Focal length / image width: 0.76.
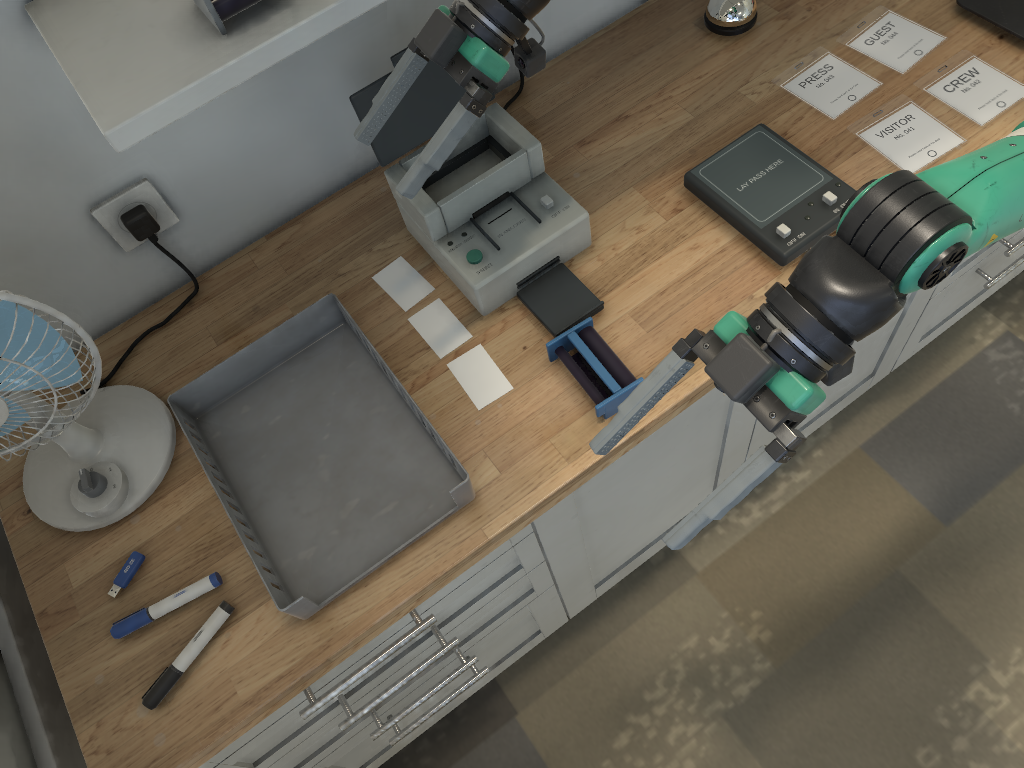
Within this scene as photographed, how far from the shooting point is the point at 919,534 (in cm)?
174.2

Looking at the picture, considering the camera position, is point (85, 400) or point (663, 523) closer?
point (85, 400)

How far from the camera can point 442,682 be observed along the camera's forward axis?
4.082 ft

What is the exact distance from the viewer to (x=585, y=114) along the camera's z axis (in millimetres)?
1245

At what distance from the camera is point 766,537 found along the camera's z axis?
1789mm

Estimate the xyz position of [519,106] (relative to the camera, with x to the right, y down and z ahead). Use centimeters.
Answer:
(1.2, -44.8, 127.6)

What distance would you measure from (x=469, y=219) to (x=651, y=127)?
347 mm

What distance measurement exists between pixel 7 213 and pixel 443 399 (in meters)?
0.582

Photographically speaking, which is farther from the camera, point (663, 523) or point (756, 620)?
point (756, 620)

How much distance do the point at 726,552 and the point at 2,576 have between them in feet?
4.540

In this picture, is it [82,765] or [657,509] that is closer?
[82,765]

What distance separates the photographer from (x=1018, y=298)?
198.2cm

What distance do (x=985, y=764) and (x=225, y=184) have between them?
1.710 m

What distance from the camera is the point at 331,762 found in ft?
4.361

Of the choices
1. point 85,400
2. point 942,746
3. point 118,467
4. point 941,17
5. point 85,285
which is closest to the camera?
point 85,400

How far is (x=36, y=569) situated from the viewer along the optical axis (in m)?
1.002

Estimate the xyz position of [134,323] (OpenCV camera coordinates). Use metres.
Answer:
(-0.562, -0.090, 1.176)

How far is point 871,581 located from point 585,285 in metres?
1.079

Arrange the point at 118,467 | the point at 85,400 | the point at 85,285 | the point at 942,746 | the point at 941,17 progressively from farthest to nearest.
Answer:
1. the point at 942,746
2. the point at 941,17
3. the point at 85,285
4. the point at 118,467
5. the point at 85,400

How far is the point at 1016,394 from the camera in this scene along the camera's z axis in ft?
6.112

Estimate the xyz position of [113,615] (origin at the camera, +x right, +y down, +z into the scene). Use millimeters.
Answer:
(-483, 280, 957)

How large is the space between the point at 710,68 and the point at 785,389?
35.59 inches

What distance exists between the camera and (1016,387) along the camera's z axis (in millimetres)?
1871
